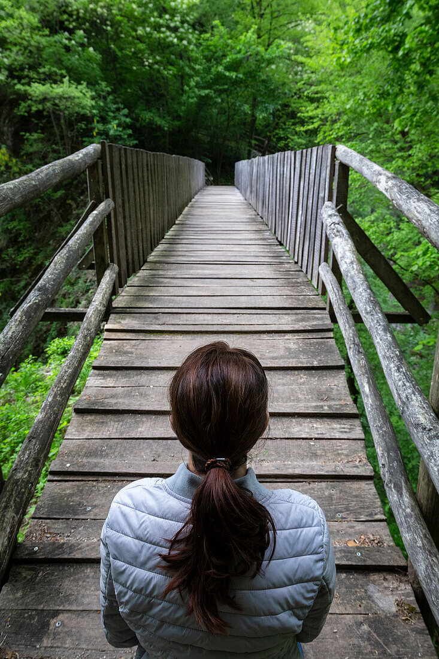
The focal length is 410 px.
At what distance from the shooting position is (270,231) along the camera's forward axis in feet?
23.9

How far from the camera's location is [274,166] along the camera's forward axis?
22.7ft

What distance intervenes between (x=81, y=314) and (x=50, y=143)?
13329 millimetres

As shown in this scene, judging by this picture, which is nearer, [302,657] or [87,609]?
[302,657]

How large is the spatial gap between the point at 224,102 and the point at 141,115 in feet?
22.2

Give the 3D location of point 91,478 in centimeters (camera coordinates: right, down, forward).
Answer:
(-68, 79, 217)

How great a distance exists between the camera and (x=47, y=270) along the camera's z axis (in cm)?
257

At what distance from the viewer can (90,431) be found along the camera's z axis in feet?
8.03

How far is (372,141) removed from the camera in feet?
28.6

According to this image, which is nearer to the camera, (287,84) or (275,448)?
(275,448)

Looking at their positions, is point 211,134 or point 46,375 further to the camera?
point 211,134

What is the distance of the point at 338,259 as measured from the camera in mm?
3029

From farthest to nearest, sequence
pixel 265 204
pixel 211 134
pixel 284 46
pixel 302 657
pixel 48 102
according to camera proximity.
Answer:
pixel 211 134 > pixel 284 46 > pixel 48 102 > pixel 265 204 > pixel 302 657

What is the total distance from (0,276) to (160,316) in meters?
11.2

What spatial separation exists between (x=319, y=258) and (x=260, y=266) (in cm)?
127

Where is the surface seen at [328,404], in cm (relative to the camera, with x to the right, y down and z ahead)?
(70, 48, 261)

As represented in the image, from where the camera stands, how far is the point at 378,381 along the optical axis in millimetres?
6059

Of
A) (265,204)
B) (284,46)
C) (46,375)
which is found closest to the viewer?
(46,375)

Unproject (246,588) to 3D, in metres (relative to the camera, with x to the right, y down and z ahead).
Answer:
(0.06, 0.55, 0.88)

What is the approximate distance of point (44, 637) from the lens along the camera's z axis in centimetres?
153

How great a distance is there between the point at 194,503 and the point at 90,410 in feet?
6.45

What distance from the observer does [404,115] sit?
6418 millimetres

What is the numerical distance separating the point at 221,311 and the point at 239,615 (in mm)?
3012
